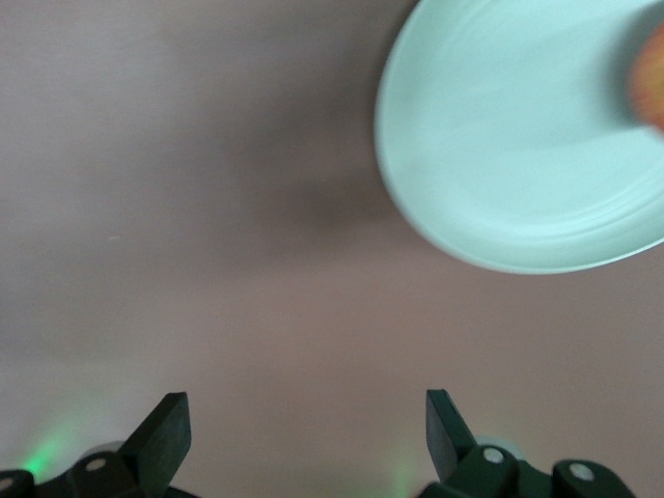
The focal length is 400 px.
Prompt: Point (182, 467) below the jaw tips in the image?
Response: Yes.

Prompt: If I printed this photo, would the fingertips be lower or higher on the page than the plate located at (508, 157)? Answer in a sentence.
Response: In the photo, the fingertips appear lower than the plate located at (508, 157).

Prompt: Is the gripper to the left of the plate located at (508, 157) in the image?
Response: yes

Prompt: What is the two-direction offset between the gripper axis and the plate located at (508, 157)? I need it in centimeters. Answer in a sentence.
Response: To line the gripper up with the plate located at (508, 157) in its own frame, it should move 13.2 centimeters right and 11.0 centimeters up.

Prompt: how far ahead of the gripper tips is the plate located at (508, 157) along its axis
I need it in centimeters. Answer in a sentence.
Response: In the pointing direction, the distance still to close between the jaws and the plate located at (508, 157) is 12.4 centimeters.

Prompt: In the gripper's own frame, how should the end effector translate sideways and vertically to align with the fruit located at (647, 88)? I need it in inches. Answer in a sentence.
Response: The alignment correction needed for the fruit located at (647, 88) in gripper coordinates is 6.7 inches right and 5.4 inches up.

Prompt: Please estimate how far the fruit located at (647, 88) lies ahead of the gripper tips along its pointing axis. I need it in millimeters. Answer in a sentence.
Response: Measured along the approach axis, the fingertips are short of the fruit located at (647, 88) by 51 millimeters.

